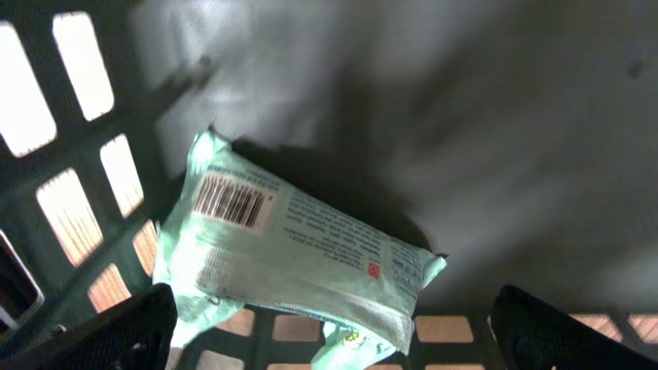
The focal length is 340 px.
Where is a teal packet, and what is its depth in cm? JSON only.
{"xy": [261, 248], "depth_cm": 11.6}
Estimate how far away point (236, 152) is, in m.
0.133
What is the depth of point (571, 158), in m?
0.138
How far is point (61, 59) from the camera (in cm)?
8.6
